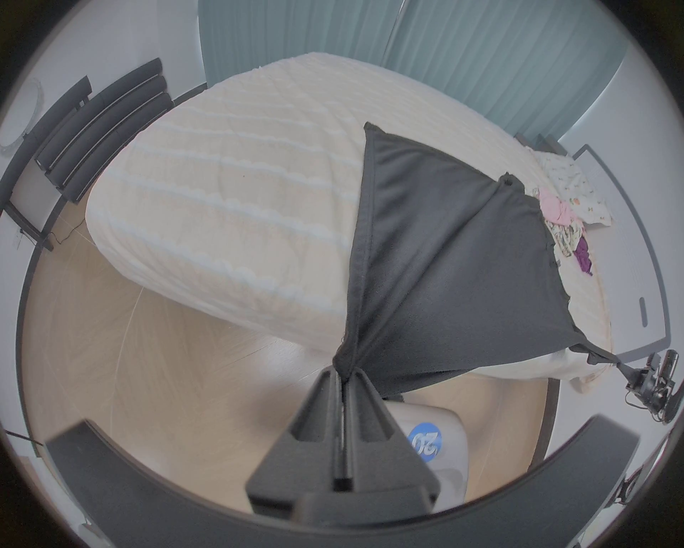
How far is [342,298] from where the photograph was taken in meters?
0.192

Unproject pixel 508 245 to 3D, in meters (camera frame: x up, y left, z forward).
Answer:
(0.052, -0.305, 0.263)

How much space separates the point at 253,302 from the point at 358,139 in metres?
0.326

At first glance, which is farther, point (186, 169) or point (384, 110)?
point (384, 110)

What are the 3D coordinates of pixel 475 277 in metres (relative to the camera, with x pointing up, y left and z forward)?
(-0.005, -0.180, 0.215)

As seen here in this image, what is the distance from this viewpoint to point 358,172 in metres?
0.262

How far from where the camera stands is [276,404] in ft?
1.554

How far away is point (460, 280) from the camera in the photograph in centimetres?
21.7

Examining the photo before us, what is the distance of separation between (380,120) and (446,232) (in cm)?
33.1

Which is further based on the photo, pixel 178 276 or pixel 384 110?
pixel 384 110

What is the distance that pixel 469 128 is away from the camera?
527 mm

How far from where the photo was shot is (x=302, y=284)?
18.8cm

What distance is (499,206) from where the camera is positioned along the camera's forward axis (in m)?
0.296

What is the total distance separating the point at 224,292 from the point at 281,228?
0.339 feet

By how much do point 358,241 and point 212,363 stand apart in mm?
585

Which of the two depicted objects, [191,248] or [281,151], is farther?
[281,151]

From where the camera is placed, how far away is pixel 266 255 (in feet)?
0.621

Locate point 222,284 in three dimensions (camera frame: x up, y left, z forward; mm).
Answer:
(-12, 136, 190)

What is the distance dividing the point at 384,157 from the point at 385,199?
0.095 metres

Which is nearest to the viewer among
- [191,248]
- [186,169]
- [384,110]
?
[191,248]

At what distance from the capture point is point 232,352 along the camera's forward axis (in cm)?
49.5

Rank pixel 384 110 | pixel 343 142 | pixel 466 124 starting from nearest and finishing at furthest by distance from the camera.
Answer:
pixel 343 142 → pixel 384 110 → pixel 466 124

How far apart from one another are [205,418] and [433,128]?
110.3 cm
